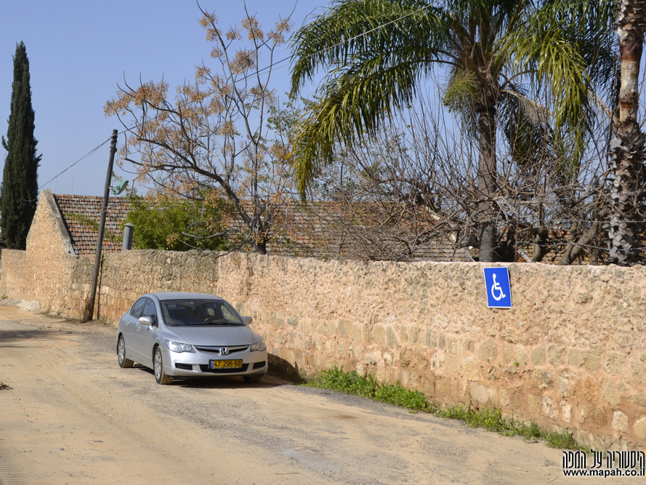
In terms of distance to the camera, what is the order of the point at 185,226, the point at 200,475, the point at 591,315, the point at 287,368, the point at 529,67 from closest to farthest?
the point at 200,475 < the point at 591,315 < the point at 529,67 < the point at 287,368 < the point at 185,226

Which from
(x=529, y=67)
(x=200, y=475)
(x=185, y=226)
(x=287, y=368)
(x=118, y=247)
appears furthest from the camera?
(x=118, y=247)

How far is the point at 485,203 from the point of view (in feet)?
35.1

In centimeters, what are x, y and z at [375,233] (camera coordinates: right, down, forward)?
(91, -15, 1159)

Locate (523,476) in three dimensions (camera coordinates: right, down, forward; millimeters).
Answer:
(1918, 2239, 6421)

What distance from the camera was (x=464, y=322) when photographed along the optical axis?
9070 mm

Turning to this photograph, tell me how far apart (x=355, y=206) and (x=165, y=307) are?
3.94 m

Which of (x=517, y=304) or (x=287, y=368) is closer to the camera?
(x=517, y=304)

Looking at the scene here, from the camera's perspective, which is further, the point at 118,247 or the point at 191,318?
the point at 118,247

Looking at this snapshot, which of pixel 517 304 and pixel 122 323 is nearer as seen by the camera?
pixel 517 304

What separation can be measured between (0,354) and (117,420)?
25.8 ft

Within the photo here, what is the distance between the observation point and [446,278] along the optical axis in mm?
9347

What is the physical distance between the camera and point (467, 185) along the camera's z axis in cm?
1108

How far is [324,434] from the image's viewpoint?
7.87 meters

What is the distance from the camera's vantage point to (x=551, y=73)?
9698mm

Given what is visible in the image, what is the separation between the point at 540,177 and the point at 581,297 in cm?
319

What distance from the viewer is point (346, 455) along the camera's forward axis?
275 inches

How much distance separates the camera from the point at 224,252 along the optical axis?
15.3 metres

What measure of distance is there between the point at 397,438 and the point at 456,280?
246 centimetres

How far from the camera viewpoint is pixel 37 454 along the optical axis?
6545 millimetres

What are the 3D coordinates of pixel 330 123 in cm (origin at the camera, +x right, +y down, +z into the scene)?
(12, -199, 1123)

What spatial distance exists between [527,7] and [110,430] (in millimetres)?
9259

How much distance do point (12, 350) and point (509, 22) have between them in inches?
504
